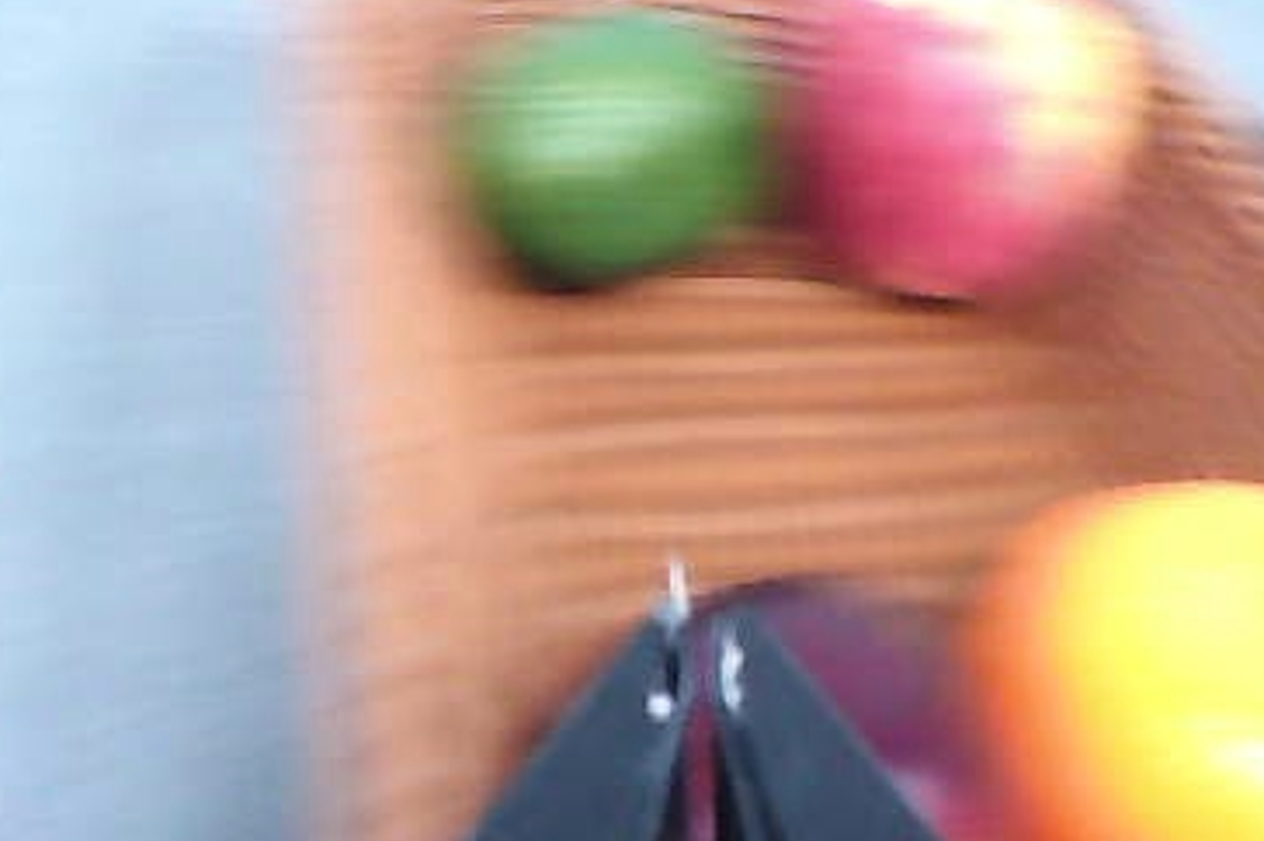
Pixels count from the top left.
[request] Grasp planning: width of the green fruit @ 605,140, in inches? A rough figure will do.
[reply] Close to 3 inches.
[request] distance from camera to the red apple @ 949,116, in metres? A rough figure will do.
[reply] About 0.32 metres from the camera.
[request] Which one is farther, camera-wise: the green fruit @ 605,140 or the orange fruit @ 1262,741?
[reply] The green fruit is the more distant one.
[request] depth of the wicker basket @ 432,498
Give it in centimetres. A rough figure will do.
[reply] About 24 centimetres.
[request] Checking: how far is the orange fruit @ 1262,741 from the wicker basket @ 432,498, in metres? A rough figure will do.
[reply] Estimated: 0.12 metres.
